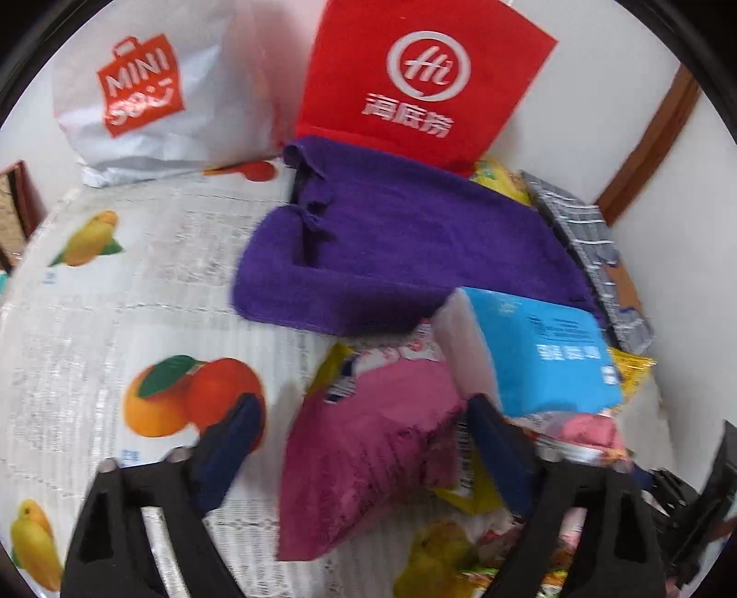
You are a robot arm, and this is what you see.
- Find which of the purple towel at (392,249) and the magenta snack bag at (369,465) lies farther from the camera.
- The purple towel is farther.
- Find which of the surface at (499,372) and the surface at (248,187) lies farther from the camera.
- The surface at (248,187) is farther.
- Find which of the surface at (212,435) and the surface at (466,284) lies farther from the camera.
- The surface at (466,284) is farther.
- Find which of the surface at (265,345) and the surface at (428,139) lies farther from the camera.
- The surface at (428,139) is farther.
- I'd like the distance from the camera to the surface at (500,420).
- Roughly 86 millimetres.
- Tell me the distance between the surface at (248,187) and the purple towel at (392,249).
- ~148 millimetres
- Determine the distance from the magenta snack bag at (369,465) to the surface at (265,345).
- Looks like 95 millimetres.
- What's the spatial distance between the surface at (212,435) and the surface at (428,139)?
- Close to 331 millimetres.
